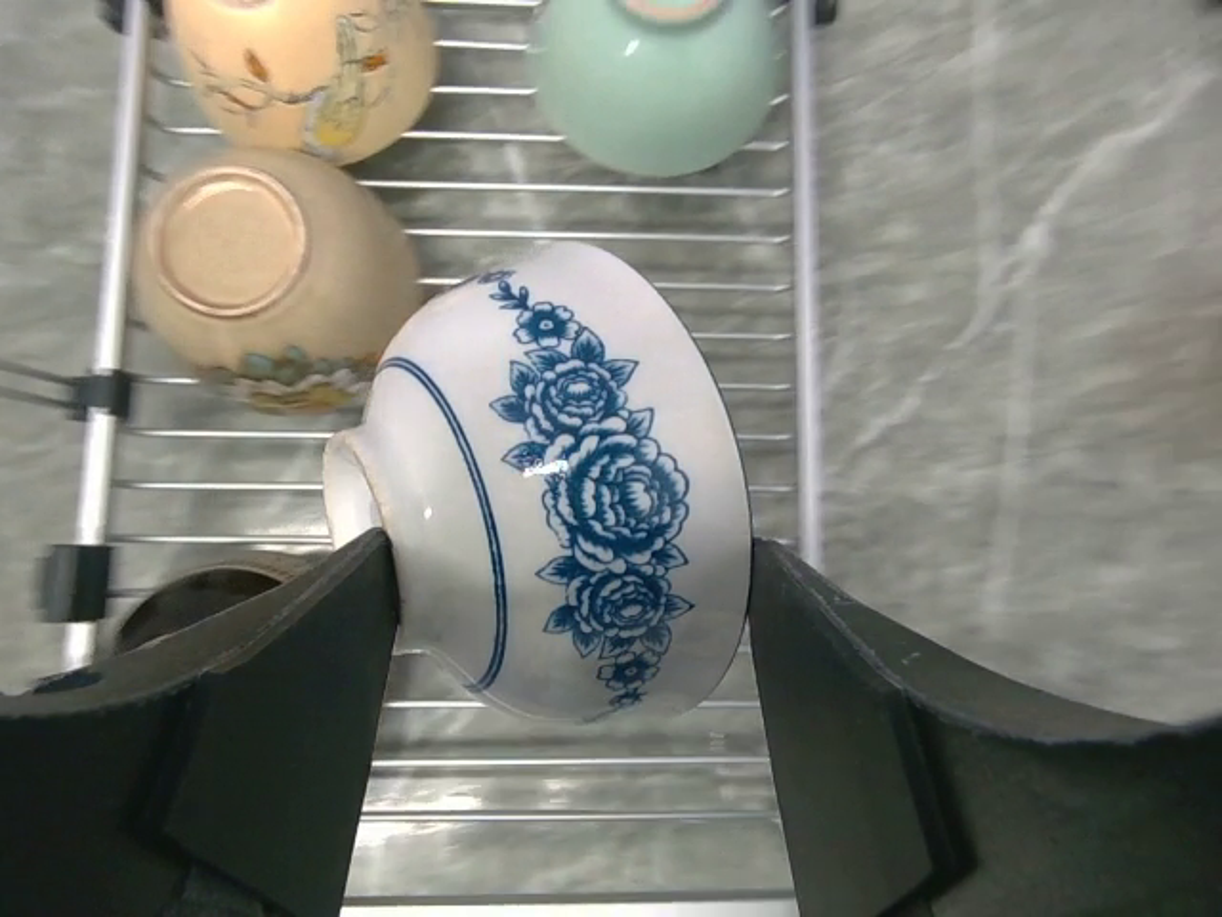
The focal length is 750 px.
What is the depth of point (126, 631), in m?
0.274
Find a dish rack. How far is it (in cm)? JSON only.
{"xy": [621, 816], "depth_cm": 36.0}
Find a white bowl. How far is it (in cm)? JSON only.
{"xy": [545, 463], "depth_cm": 13.2}
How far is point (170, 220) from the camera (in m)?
0.275
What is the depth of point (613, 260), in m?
0.152
